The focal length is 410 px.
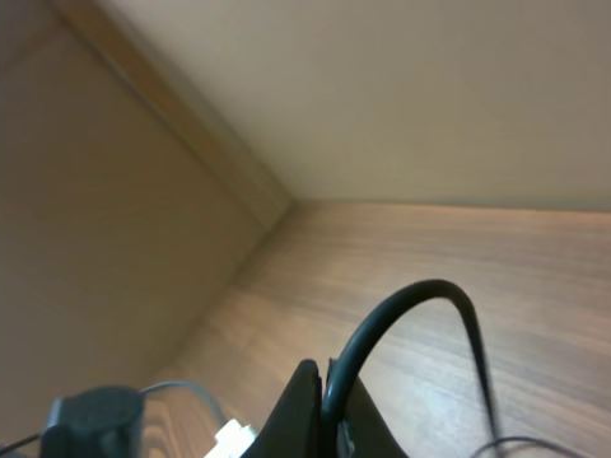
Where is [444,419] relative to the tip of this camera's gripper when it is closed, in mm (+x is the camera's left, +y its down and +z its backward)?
(-145, 169, -337)

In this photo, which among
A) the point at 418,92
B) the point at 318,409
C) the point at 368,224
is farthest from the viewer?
the point at 368,224

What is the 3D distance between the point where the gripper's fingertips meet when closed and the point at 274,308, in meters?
0.714

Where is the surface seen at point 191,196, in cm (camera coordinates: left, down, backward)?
(25.9, -7.5, -96.2)

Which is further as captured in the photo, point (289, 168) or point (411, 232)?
point (289, 168)

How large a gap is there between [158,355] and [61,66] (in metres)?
0.632

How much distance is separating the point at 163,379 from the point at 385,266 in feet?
1.796

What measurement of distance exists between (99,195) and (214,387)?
1.505 feet

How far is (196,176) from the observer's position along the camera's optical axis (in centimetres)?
96.5

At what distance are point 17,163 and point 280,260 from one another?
1.773 ft

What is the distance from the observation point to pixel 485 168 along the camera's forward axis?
1.822 ft

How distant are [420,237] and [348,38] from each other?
1.041ft

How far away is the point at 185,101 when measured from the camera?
0.945 meters

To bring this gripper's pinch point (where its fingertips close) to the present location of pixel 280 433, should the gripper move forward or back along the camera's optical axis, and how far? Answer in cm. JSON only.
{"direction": "back", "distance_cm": 3.4}

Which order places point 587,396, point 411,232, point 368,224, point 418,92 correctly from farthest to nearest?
1. point 368,224
2. point 411,232
3. point 418,92
4. point 587,396

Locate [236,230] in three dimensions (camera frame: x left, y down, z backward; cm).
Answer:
(16.6, 0.4, -101.4)

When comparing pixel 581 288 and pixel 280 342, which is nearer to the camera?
pixel 581 288

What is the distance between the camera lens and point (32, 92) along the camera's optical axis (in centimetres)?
81.5

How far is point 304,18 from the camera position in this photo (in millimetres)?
544

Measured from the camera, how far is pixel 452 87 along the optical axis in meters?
0.483

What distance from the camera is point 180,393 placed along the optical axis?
81.0 cm

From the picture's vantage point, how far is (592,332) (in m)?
0.390

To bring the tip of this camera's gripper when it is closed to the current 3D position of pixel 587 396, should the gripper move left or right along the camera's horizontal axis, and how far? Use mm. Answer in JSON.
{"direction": "right", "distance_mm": 251}

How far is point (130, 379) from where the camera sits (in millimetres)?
917

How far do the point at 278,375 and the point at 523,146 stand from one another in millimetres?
484

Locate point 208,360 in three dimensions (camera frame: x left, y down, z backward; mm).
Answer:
(190, 259, -823)

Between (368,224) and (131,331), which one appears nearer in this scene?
(368,224)
